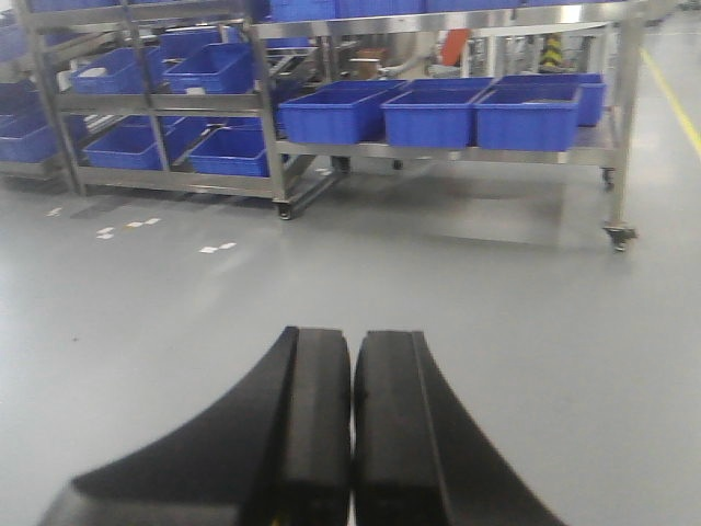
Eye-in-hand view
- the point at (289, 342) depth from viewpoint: 0.4 feet
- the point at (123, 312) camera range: 6.7 feet
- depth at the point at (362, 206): 8.9 feet
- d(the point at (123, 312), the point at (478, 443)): 7.0 feet
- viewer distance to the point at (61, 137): 10.2 feet
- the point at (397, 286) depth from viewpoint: 6.6 feet
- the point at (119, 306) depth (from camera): 6.8 feet
